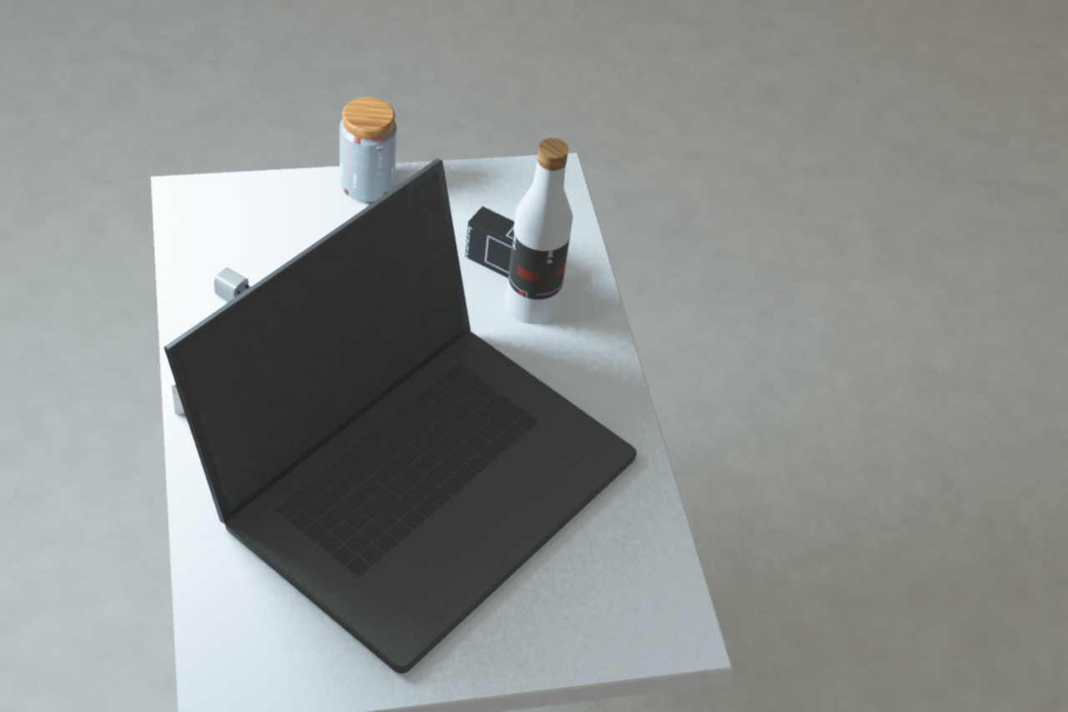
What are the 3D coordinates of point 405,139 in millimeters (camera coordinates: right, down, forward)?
(-264, -446, 3303)

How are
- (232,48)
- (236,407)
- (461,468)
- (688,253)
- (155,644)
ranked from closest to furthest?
(236,407)
(461,468)
(155,644)
(688,253)
(232,48)

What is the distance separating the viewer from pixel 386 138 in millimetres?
1792

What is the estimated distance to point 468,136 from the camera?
3.328 meters

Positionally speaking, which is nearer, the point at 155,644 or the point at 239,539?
the point at 239,539

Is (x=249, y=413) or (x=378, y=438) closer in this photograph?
(x=249, y=413)

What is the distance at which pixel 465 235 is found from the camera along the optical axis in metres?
1.838

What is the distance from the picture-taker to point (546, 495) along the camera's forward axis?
159.2 cm

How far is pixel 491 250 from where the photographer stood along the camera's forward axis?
1782 mm

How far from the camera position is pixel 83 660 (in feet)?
8.057

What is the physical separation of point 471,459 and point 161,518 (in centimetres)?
117.8

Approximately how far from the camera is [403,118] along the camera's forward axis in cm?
334.4

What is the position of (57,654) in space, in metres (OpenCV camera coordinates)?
(-0.731, 0.459, 2.458)

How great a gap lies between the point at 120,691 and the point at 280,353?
1.120m

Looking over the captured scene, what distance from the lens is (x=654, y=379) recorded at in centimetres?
293.8

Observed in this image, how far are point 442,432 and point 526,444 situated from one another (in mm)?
87

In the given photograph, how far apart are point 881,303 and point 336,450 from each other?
1763 millimetres
